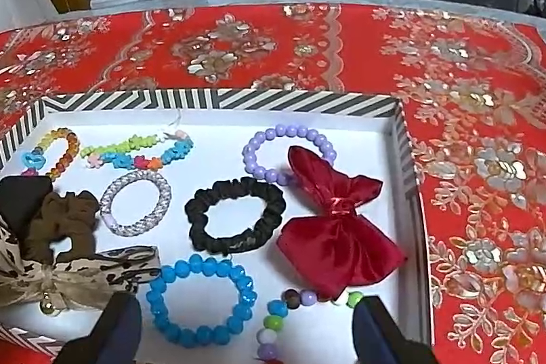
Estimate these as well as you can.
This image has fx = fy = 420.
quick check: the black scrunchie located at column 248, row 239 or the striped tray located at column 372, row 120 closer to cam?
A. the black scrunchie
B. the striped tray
A
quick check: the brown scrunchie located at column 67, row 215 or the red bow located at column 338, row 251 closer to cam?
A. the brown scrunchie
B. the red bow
B
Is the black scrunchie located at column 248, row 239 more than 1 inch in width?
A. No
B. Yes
B
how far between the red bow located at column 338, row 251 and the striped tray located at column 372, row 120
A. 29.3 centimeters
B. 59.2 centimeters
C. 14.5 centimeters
C
